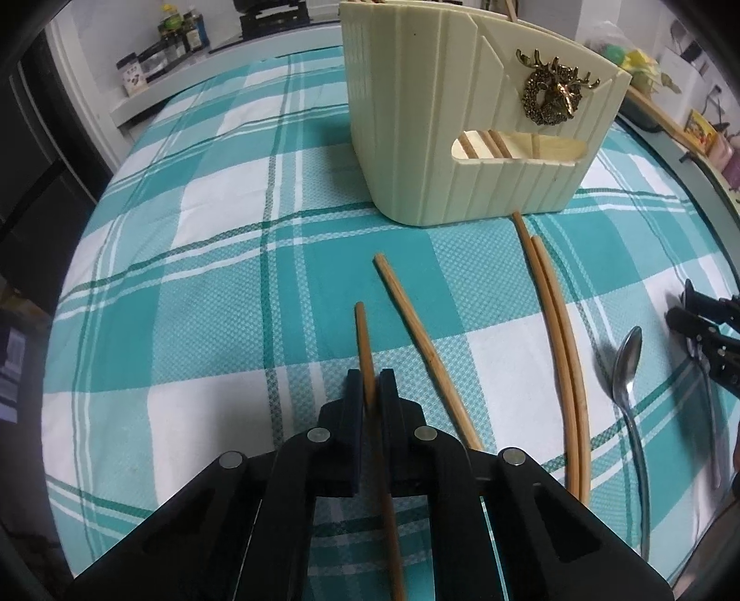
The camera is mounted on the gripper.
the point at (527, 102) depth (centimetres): 8.9
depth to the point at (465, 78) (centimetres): 8.1
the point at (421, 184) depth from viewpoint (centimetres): 13.5
